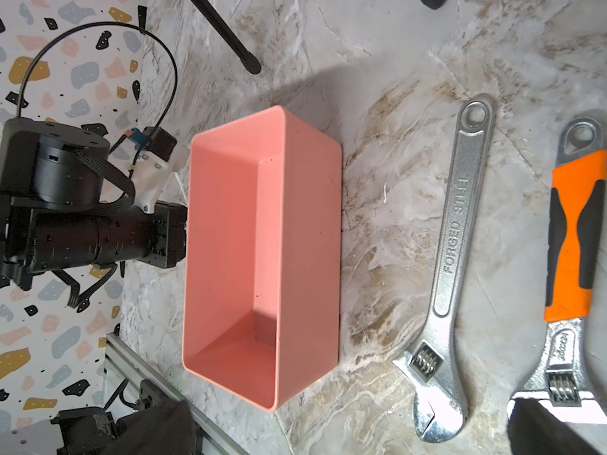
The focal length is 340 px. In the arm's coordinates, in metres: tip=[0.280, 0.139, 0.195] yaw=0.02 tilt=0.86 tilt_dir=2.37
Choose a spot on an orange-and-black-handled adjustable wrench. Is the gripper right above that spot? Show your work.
Orange-and-black-handled adjustable wrench: at (558, 385)
Going straight down, the gripper lands at: (519, 326)
Offset right in the image ≈ 0.023 m
Offset up in the image ≈ -0.030 m
Image right, in the arm's axes = (cos(yaw), sin(yaw)) = (cos(0.02), sin(0.02)) = (1.000, 0.020)
Image up, in the arm's axes = (-sin(yaw), cos(yaw)) = (-0.020, 1.000)
Move = offset right × image right + offset up × image up = 0.023 × (1.000, 0.020) + (-0.030) × (-0.020, 1.000) = (0.024, -0.030) m
Goal = tip + move = (0.280, 0.139) + (0.024, -0.030) = (0.304, 0.109) m
Length of the move = √(0.024² + (-0.030)²) = 0.038 m
Lined up (within 0.02 m)? 0.038 ≥ 0.02, so no
